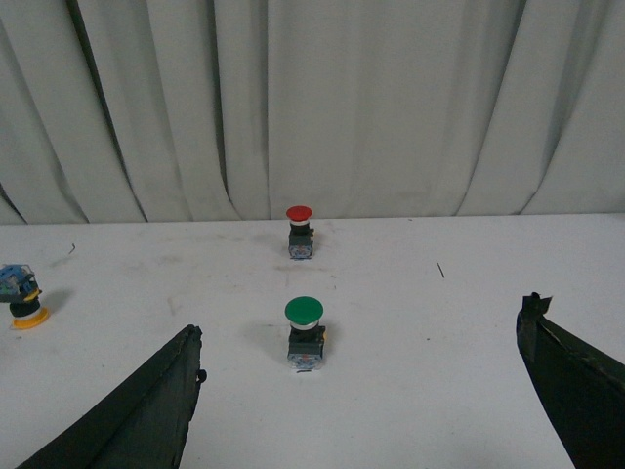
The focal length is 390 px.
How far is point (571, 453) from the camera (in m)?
0.084
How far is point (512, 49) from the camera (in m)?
0.533
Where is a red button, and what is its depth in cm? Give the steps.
Location: (300, 212)
Endpoints: (286, 213), (312, 213)
Apparent size = 312 − 286 = 26 px
Physical size ≈ 3.7 cm
Depth = focal length × physical size / apparent size = 390 × 3.7 / 26 = 55.5 cm
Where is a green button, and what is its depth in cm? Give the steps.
Location: (305, 310)
Endpoints: (285, 310), (322, 310)
Apparent size = 322 − 285 = 37 px
Physical size ≈ 3.7 cm
Depth = focal length × physical size / apparent size = 390 × 3.7 / 37 = 39.0 cm
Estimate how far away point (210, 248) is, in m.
0.637
